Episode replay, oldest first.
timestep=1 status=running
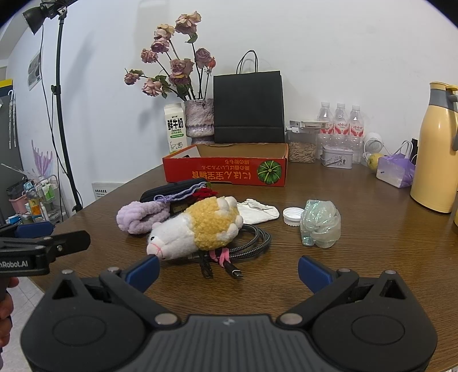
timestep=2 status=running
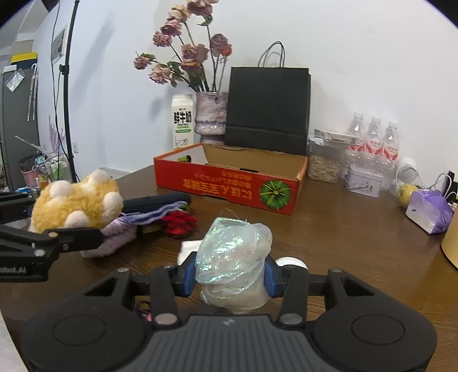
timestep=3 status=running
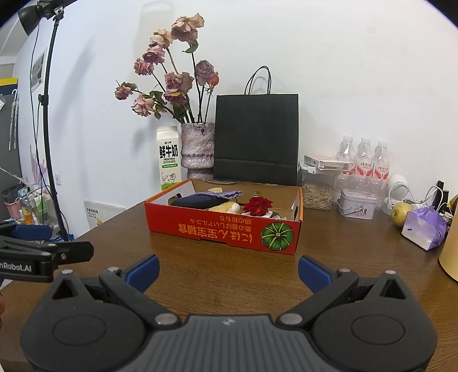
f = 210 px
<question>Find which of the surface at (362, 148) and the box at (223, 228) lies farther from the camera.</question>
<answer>The surface at (362, 148)</answer>
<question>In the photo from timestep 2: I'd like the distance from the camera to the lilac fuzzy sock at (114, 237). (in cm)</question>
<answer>26.9 centimeters</answer>
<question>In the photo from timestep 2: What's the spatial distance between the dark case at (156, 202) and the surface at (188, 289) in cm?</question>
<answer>24.6 centimeters</answer>
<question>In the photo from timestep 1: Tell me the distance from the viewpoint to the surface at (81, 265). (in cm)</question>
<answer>26.8 centimeters</answer>
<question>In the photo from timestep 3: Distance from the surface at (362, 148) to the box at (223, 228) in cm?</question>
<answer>52.2 centimeters</answer>
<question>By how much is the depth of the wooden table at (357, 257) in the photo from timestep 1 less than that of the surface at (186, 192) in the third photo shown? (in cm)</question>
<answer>35.7 centimeters</answer>
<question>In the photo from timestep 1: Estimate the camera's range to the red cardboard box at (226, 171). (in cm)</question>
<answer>52.3 centimeters</answer>
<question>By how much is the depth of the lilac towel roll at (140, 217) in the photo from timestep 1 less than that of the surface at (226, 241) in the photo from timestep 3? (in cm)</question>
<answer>8.9 centimeters</answer>
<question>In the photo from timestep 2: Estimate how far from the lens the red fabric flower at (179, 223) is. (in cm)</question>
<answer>29.6 centimeters</answer>
